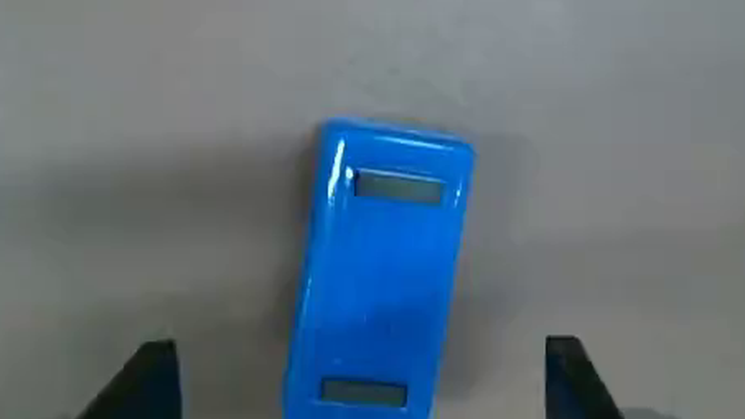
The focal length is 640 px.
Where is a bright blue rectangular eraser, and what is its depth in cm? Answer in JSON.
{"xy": [391, 187], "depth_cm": 21.3}
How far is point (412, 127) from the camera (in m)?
0.249
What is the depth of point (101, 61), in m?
0.241
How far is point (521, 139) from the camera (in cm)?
25.3
